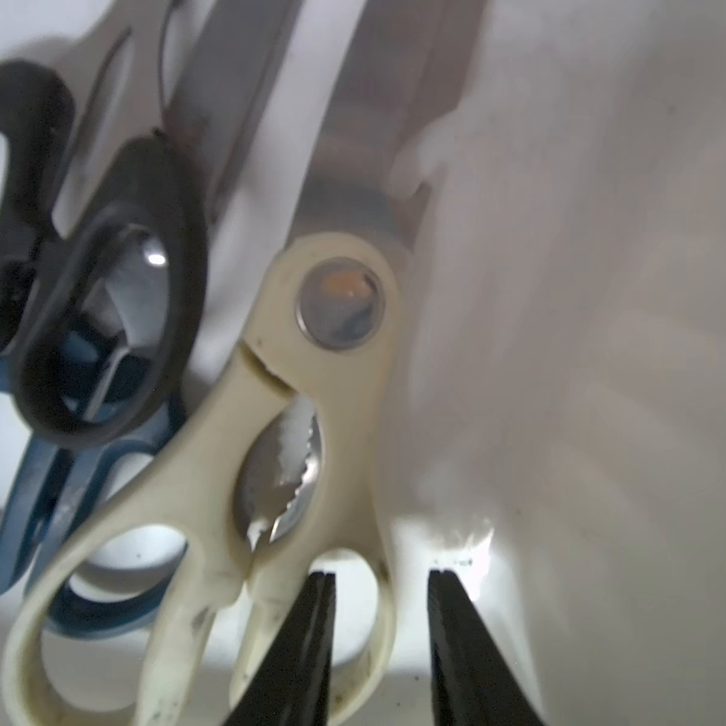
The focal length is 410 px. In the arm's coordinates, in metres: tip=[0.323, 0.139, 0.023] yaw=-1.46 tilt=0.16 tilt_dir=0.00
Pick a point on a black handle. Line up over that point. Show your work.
Black handle: pixel (15, 99)
Where the gripper would land: (377, 592)
Offset right in the image ≈ -0.058 m
Offset up in the image ≈ 0.094 m
Image right, in the arm's axes = (cos(yaw), sin(yaw)) = (cos(-1.46), sin(-1.46)) = (0.111, -0.994)
Image up, in the arm's axes = (-sin(yaw), cos(yaw)) = (0.994, 0.111)
Move = offset right × image right + offset up × image up = -0.058 × (0.111, -0.994) + 0.094 × (0.994, 0.111) = (0.087, 0.068) m
Target = tip + move = (0.323, 0.139) + (0.087, 0.068) = (0.410, 0.207) m
Length of the move = √(0.087² + 0.068²) = 0.110 m
Already lined up (within 0.02 m)? 0.110 ≥ 0.02, so no
